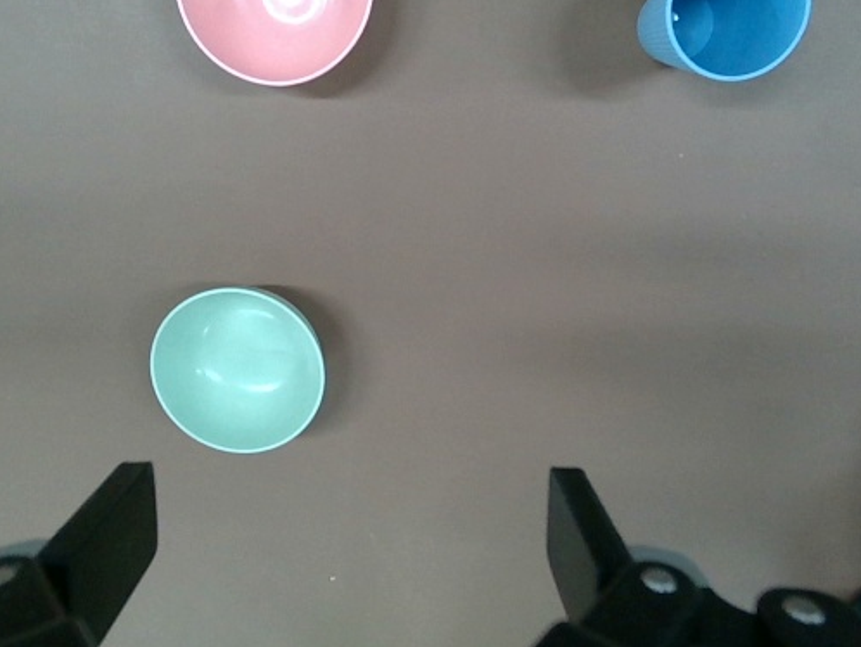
**Question:** In the picture, do the jaws of the gripper sit to the left or to the right of the blue cup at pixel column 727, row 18?
**Answer:** Left.

**Question:** The location of the green bowl at pixel column 237, row 364: how do I move the blue cup at pixel column 727, row 18 there, using the camera's left/right, up/down and forward/back? (in millimetres)
**Answer:** Left: 364 millimetres, then down: 259 millimetres, then forward: 96 millimetres.

